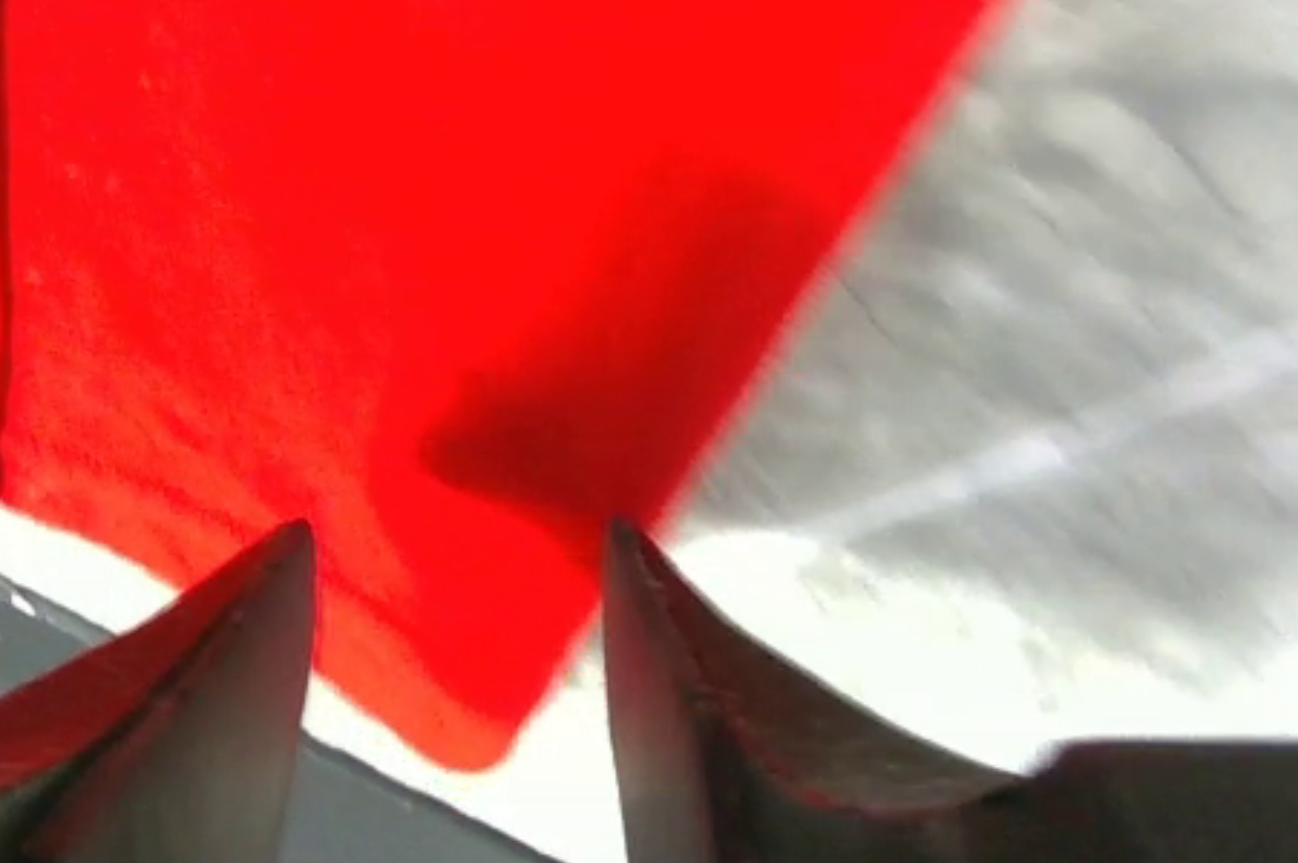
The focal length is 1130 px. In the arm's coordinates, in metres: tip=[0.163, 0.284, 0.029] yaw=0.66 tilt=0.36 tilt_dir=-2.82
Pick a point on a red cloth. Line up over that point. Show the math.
Red cloth: pixel (450, 84)
Spot straight below the gripper: (489, 481)
Gap right in the picture ≈ -0.004 m
Gap up in the picture ≈ 0.058 m
Picture right, in the arm's axes = (cos(yaw), sin(yaw)) = (cos(0.66), sin(0.66)) = (0.790, 0.613)
Picture up, in the arm's axes = (-sin(yaw), cos(yaw)) = (-0.613, 0.790)
Move = gap right × picture right + gap up × picture up = -0.004 × (0.790, 0.613) + 0.058 × (-0.613, 0.790) = (-0.039, 0.043) m
Target = tip + move = (0.163, 0.284) + (-0.039, 0.043) = (0.124, 0.327) m
Distance to move = √((-0.039)² + 0.043²) = 0.058 m
Lined up before moving (within 0.02 m)? 0.058 ≥ 0.02, so no
